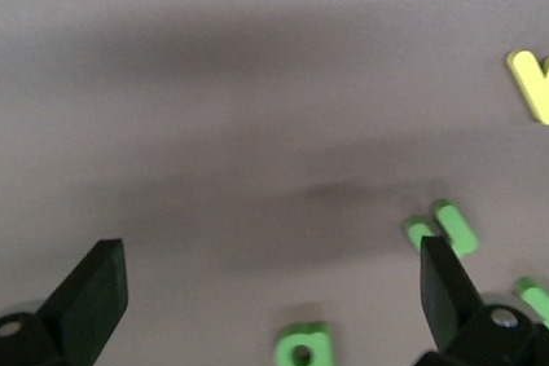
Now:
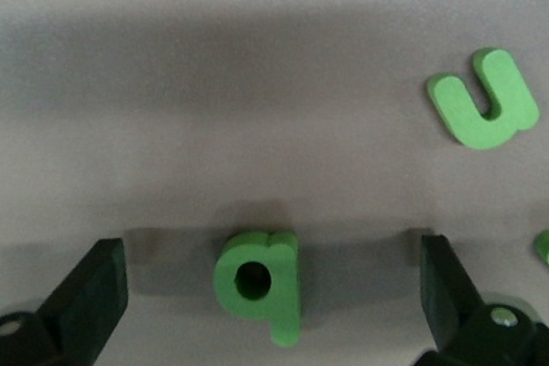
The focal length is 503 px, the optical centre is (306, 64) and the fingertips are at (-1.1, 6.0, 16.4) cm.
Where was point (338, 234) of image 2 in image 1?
[356, 321]
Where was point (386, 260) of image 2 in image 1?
[393, 335]
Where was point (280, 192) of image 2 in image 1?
[313, 297]
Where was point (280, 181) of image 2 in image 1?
[311, 287]
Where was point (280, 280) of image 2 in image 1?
[320, 354]
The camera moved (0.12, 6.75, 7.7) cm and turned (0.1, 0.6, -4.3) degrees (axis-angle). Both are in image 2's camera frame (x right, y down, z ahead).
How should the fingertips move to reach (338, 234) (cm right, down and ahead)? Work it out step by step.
Same point in image 1: (356, 321)
Lens distortion: small
Corrected for the turn = (356, 321) rotated by (-0.1, -0.6, 4.3) degrees = (331, 325)
Shift in y = 325 - 234 = 91 px
Pixels from centre = 325 - 64 = 261 px
Depth = (focal length · move down - pixels from centre · move ahead) / shift = (503 · 6.75 - 261 · 7.7) / 91 = (3395.25 - 2009.7) / 91 = 1385.55 / 91 = 15.2 cm
Right of the camera = (x - centre x) · depth / focal length = (338 - 306) · 15.2 / 503 = 1.0 cm
Down from the camera = (y - centre y) · depth / focal length = (234 - 64) · 15.2 / 503 = 5.1 cm
From the fingertips = (right, down, depth) - fingertips = (1.0, 5.1, 15.2) - (-1.1, 6.0, 16.4) = (2.1, -0.9, -1.2) cm
Would the fingertips close on that exact spot? maybe
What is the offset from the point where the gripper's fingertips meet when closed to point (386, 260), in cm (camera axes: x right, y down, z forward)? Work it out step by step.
Same point in image 1: (393, 335)
Lens distortion: small
Corrected for the turn = (393, 335) rotated by (-0.1, -0.6, 4.3) degrees = (367, 341)
Shift in y = 341 - 260 = 81 px
Pixels from centre = 341 - 64 = 277 px
Depth = (focal length · move down - pixels from centre · move ahead) / shift = (503 · 6.75 - 277 · 7.7) / 81 = (3395.25 - 2132.9) / 81 = 1262.35 / 81 = 15.6 cm
Right of the camera = (x - centre x) · depth / focal length = (386 - 306) · 15.6 / 503 = 2.5 cm
Down from the camera = (y - centre y) · depth / focal length = (260 - 64) · 15.6 / 503 = 6.1 cm
From the fingertips = (right, down, depth) - fingertips = (2.5, 6.1, 15.6) - (-1.1, 6.0, 16.4) = (3.6, 0.1, -0.8) cm
Would the fingertips close on that exact spot? maybe
